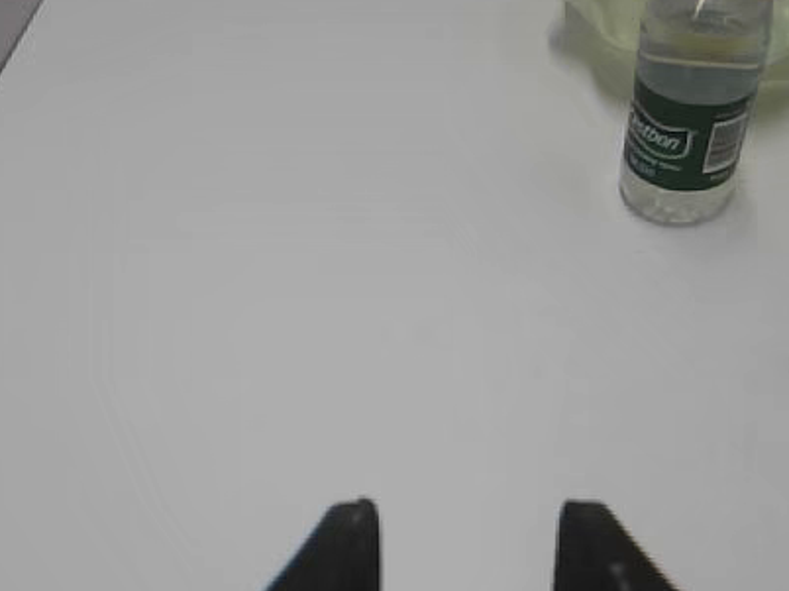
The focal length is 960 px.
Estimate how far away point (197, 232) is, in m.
0.50
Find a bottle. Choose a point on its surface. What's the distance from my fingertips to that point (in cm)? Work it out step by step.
Where the fingertips would meet: at (461, 567), depth ≈ 12.0 cm
Bottle: at (707, 18), depth ≈ 42.2 cm
Ahead = object depth - fingertip depth = 42.2 - 12.0 = 30.2 cm
Right of the fingertips ≈ 11.3 cm
Down from the fingertips ≈ -16.0 cm
Straight-line distance = √(ahead² + right² + down²) = √(30.2² + 11.3² + (-16.0)²) = 36.0 cm
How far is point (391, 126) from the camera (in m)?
0.56
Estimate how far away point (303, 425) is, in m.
0.42
